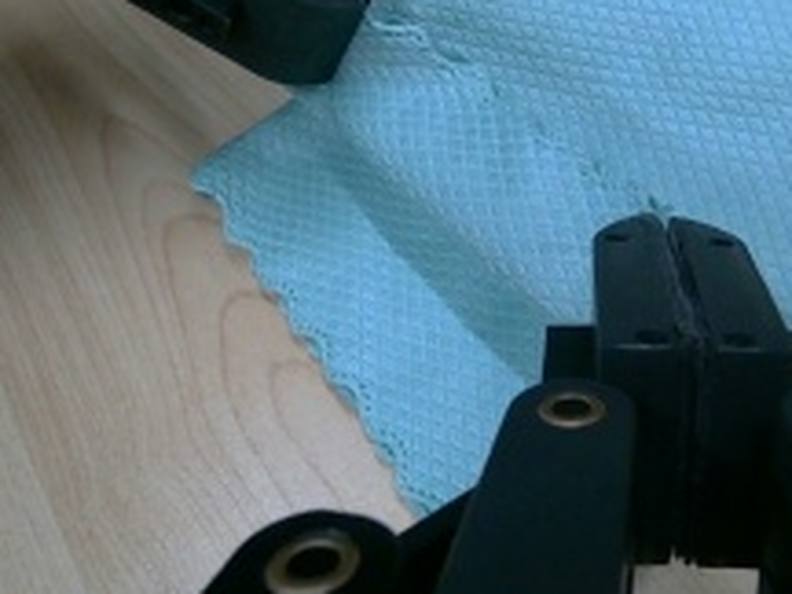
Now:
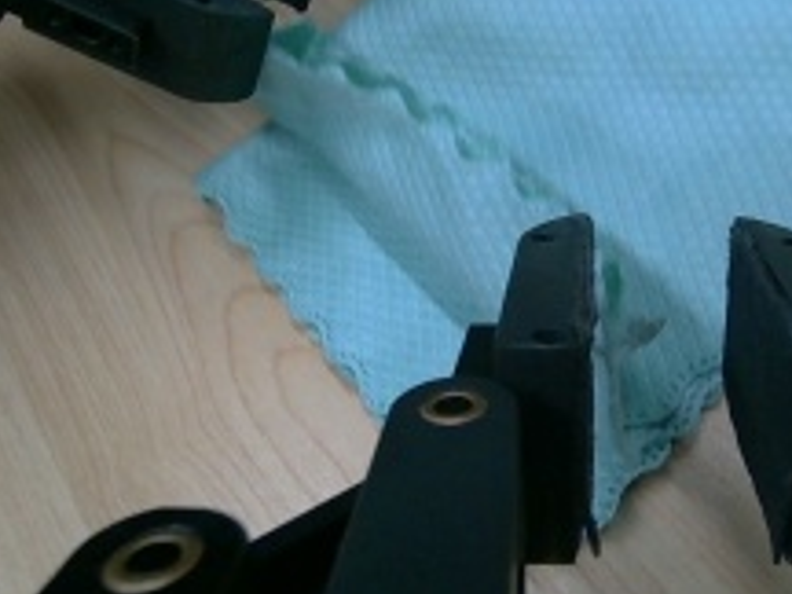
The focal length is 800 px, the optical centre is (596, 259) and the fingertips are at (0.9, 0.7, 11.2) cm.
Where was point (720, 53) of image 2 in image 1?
[757, 75]
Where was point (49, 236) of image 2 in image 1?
[36, 221]
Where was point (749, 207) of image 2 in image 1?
[779, 244]
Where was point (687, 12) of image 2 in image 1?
[726, 29]
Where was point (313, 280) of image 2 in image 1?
[315, 291]
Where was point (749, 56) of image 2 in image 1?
[788, 82]
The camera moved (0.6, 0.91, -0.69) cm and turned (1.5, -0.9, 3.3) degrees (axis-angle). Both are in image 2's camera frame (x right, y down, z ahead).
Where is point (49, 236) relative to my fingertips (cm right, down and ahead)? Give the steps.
In image 1: (36, 221)
Lens distortion: small
Without the rotation = (36, 221) rotated by (-1.5, 0.9, -3.3) degrees = (54, 274)
Parallax in y = 274 − 236 = 38 px
Pixels from centre = 274 − 259 = 15 px
Depth = (focal length × move down − pixels from centre × move ahead) / parallax = (800 × 0.91 − 15 × (-0.69)) / 38 = (728 − (-10.35)) / 38 = 738.35 / 38 = 19.4 cm
Right of the camera = (x − centre x) × depth / focal length = (49 − 596) × 19.4 / 800 = -13.3 cm
Down from the camera = (y − centre y) × depth / focal length = (236 − 259) × 19.4 / 800 = -0.6 cm
Offset = (right, down, depth) − fingertips = (-13.3, -0.6, 19.4) − (0.9, 0.7, 11.2) = (-14.2, -1.3, 8.2) cm
Between the fingers? no
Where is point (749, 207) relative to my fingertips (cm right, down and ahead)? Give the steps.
In image 1: (779, 244)
Lens distortion: small
Without the rotation = (779, 244) rotated by (-1.5, 0.9, -3.3) degrees = (792, 254)
Parallax in y = 254 − 207 = 47 px
Pixels from centre = 254 − 259 = -5 px
Depth = (focal length × move down − pixels from centre × move ahead) / parallax = (800 × 0.91 − (-5) × (-0.69)) / 47 = (728 − 3.45) / 47 = 724.55 / 47 = 15.4 cm
Right of the camera = (x − centre x) × depth / focal length = (749 − 596) × 15.4 / 800 = 2.9 cm
Down from the camera = (y − centre y) × depth / focal length = (207 − 259) × 15.4 / 800 = -1.0 cm
Offset = (right, down, depth) − fingertips = (2.9, -1.0, 15.4) − (0.9, 0.7, 11.2) = (2.0, -1.7, 4.2) cm
Between the fingers? no
